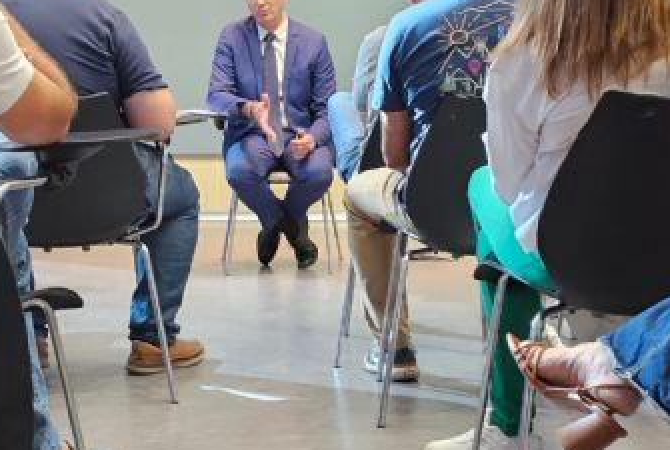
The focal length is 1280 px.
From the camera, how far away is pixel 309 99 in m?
5.88

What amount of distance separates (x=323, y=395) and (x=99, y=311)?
1.44 meters

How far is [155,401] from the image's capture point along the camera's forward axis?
3.48m

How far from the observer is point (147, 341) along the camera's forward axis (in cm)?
380

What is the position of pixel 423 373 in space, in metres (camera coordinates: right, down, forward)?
(0.26, 0.43, 3.83)

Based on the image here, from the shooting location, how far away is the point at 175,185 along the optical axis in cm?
390

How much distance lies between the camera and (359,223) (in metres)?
3.69

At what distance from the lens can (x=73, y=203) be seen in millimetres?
3206

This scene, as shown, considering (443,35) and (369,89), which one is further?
(369,89)

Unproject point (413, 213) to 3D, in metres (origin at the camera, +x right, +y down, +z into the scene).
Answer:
(0.18, -0.03, 3.04)

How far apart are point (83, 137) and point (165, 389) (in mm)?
1408

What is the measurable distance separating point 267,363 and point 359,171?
0.66 metres

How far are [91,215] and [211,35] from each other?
4261 millimetres

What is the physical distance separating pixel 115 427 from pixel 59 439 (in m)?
0.45

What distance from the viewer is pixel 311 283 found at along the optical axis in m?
5.35

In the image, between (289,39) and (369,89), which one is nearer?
(369,89)

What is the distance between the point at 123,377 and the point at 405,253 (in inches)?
39.3

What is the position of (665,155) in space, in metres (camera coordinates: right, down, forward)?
(0.56, -0.12, 2.21)

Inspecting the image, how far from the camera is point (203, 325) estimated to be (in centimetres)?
449

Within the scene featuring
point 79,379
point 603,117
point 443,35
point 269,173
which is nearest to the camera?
point 603,117

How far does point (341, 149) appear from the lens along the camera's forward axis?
4122mm

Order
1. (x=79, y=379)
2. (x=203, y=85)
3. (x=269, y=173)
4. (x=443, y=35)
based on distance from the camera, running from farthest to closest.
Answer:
1. (x=203, y=85)
2. (x=269, y=173)
3. (x=79, y=379)
4. (x=443, y=35)

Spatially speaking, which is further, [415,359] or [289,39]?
[289,39]
